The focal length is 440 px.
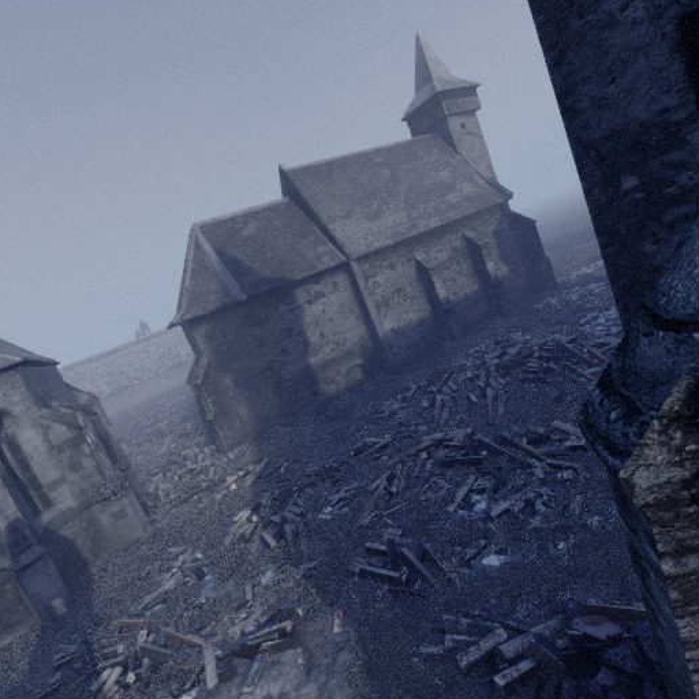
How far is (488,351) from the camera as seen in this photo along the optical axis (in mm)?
21574

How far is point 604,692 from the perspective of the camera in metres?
5.13

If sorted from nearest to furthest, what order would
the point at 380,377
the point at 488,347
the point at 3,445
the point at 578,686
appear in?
the point at 578,686
the point at 3,445
the point at 488,347
the point at 380,377

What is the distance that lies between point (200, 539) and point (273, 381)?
9.17 meters

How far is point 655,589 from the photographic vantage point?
2.46 metres

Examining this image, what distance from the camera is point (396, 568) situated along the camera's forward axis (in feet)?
30.4

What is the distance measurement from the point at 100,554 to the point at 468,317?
862 inches

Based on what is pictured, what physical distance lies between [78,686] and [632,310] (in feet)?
42.6

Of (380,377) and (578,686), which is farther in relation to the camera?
(380,377)

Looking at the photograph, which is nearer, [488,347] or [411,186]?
[488,347]

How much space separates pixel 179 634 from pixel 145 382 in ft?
205

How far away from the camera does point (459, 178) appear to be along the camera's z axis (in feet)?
95.5

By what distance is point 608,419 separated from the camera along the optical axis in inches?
93.7

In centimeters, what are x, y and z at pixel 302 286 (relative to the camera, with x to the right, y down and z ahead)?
(-242, -340, 2300)

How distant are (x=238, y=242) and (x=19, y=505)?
14793mm

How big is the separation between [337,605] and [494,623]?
3.49m

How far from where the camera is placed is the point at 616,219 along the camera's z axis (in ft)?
16.2

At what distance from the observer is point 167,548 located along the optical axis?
48.3ft

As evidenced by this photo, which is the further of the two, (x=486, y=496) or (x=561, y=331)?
(x=561, y=331)

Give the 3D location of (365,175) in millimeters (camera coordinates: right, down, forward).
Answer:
(1052, -11073, 27228)

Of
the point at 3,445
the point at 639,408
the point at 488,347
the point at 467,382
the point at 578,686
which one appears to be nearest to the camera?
the point at 639,408

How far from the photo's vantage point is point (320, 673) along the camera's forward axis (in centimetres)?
797

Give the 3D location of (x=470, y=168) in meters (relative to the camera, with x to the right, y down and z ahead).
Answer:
(8.54, -12.78, 29.91)
